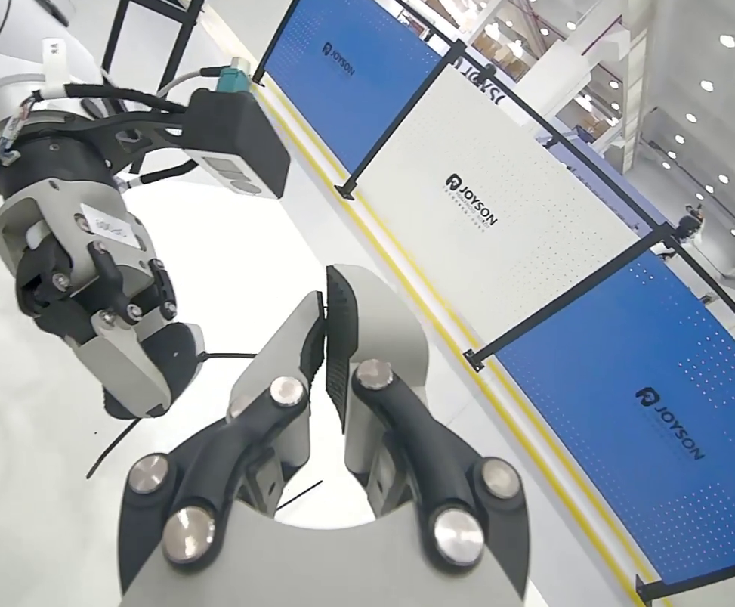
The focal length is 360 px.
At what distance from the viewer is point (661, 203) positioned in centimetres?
486.7

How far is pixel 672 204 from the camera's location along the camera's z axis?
4.825 meters

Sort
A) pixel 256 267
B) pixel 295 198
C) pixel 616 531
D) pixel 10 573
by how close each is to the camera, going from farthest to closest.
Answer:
pixel 616 531, pixel 295 198, pixel 256 267, pixel 10 573

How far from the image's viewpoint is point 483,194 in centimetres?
154.4

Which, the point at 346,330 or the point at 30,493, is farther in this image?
the point at 30,493

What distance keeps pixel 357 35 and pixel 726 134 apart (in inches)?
178.24

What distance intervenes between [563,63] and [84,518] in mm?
4354

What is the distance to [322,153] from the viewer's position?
1.757 metres

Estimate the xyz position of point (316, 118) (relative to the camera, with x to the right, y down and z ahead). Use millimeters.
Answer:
(-245, -907, 1694)

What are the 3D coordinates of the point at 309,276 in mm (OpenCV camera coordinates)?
(-96, -48, 616)

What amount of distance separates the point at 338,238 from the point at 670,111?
4.886 m

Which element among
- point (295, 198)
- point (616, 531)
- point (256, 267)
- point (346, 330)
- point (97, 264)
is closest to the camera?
point (346, 330)

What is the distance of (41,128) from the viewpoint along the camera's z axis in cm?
16.5

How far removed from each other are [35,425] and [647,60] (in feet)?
16.817

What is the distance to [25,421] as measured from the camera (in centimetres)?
28.0

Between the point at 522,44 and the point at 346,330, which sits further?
the point at 522,44

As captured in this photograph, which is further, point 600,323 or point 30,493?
point 600,323

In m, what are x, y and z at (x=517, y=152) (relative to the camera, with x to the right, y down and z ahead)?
(0.612, -0.611, 1.448)

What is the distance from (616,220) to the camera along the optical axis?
1421 mm

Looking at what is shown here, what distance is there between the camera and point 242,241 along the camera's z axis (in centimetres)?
55.6

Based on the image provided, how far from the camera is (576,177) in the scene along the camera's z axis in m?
1.421

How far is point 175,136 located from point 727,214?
6.527 m

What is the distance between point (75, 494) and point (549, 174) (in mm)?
1636
